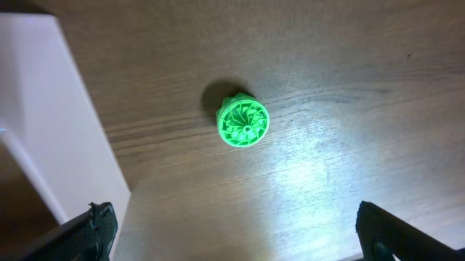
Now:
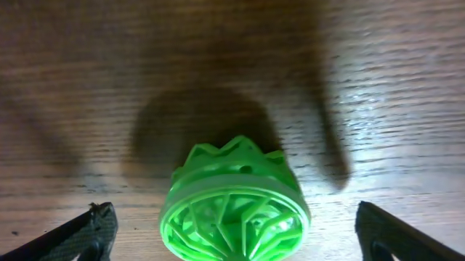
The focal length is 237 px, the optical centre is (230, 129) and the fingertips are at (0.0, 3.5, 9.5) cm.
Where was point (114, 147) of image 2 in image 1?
[193, 103]
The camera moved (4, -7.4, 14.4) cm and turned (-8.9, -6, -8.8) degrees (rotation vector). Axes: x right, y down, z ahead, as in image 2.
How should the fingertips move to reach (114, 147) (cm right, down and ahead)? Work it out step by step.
In image 1: (193, 103)
Lens distortion: small
With the camera's turn undone = (193, 103) rotated by (8.9, 6, 8.8) degrees = (225, 62)
Disparity in x = 225 - 114 = 111 px
Pixels from centre = 225 - 230 = -5 px
Depth = (focal length * move right - pixels from centre * move ahead) / disparity = (237 * 4 - (-5) * 14.4) / 111 = (948 - (-72)) / 111 = 1020 / 111 = 9.2 cm
Right of the camera = (x - centre x) * depth / focal length = (114 - 230) * 9.2 / 237 = -4.5 cm
Down from the camera = (y - centre y) * depth / focal length = (147 - 129) * 9.2 / 237 = 0.7 cm
From the fingertips = (right, down, depth) - fingertips = (-4.5, 0.7, 9.2) - (0.0, 3.5, 9.5) = (-4.5, -2.8, -0.3) cm
Between the fingers? no
